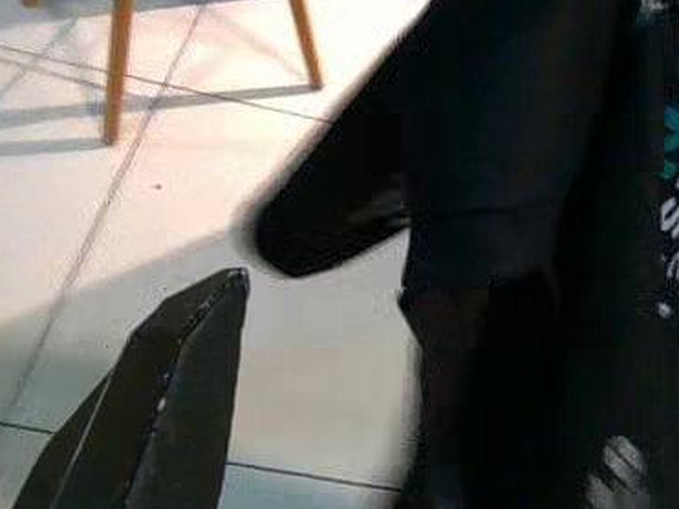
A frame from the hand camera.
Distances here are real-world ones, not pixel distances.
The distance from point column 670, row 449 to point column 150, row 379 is 0.13m.
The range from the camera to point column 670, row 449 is 0.16m.
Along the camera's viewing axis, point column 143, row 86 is 1.07m out.
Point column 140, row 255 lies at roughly 0.92m from the camera.
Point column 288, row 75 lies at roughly 1.14m from the camera.
